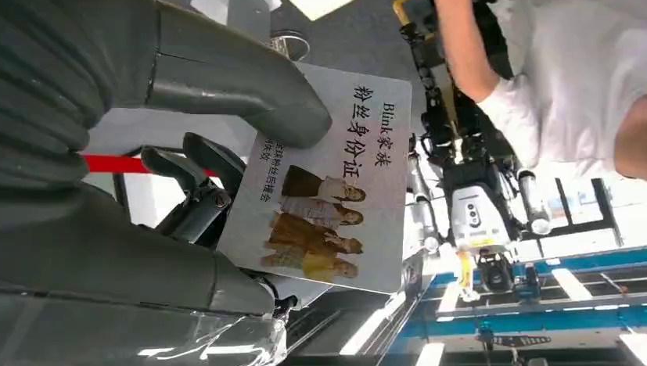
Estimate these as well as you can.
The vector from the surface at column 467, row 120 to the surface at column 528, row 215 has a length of 0.70m.
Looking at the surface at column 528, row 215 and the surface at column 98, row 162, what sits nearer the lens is the surface at column 98, row 162.
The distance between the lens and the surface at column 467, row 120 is 2.21m.
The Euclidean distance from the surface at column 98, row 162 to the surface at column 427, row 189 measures 1.96m.
